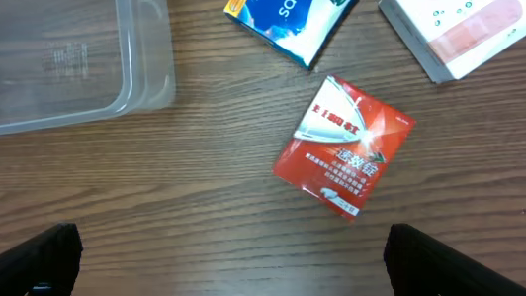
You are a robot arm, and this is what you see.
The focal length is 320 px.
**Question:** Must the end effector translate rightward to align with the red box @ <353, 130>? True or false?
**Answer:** True

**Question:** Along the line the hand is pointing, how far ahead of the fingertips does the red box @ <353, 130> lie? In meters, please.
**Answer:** Around 0.14 m

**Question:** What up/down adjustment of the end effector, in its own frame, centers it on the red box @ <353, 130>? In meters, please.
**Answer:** Down by 0.03 m

